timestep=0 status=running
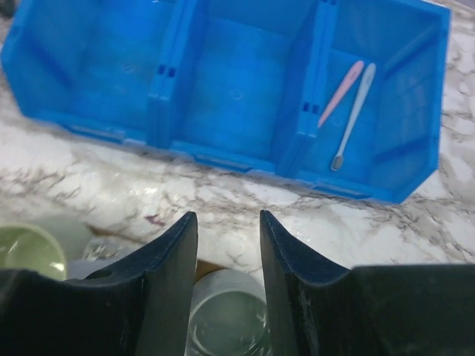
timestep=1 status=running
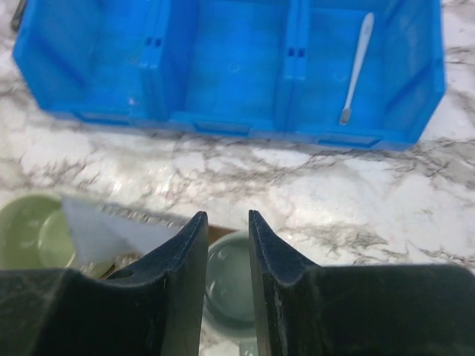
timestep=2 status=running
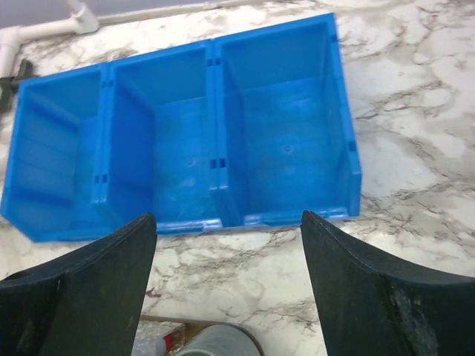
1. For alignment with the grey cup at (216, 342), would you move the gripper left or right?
Left.
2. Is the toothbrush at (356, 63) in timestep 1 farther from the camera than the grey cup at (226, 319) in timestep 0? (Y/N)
Y.
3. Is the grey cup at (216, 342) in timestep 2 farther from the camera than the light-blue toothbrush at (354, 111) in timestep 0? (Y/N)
N.
